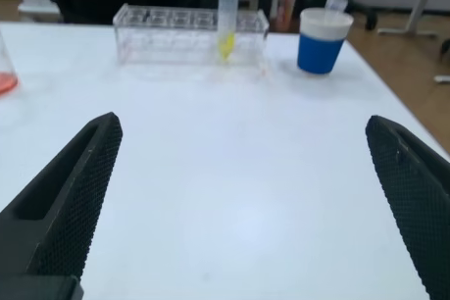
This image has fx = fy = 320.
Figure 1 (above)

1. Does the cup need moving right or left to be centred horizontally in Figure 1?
left
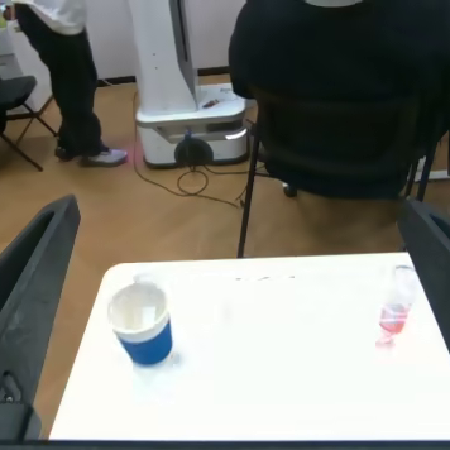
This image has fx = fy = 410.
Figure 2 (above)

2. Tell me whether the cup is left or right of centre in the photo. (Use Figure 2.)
left
